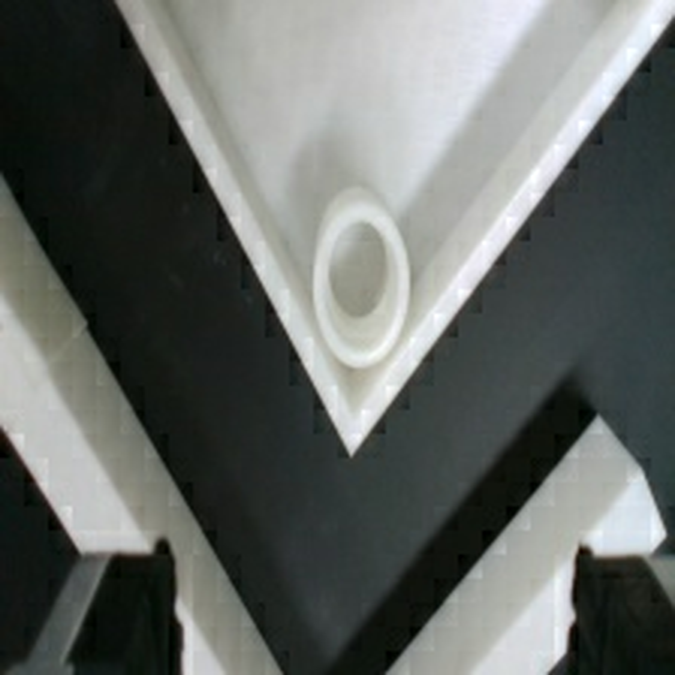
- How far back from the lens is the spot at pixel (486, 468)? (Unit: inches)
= 8.1
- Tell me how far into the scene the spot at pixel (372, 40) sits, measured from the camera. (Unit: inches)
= 6.8
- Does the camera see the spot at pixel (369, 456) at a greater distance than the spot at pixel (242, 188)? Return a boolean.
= True
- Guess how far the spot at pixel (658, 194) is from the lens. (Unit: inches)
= 7.5
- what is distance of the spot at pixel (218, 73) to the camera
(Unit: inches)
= 6.8
